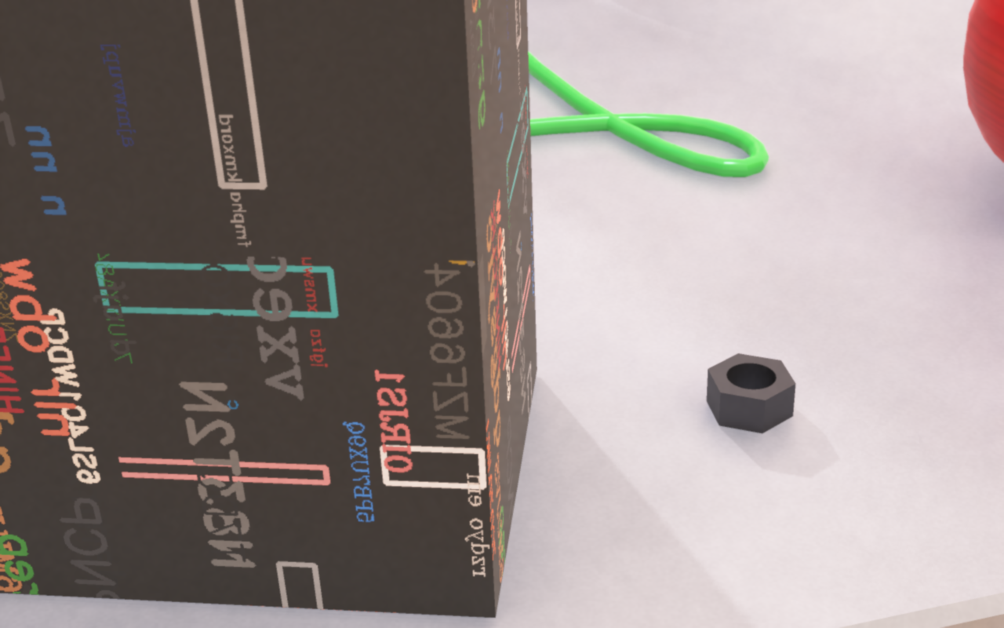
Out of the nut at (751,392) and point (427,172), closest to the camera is point (427,172).
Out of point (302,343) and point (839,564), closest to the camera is point (302,343).
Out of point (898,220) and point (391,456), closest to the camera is point (391,456).
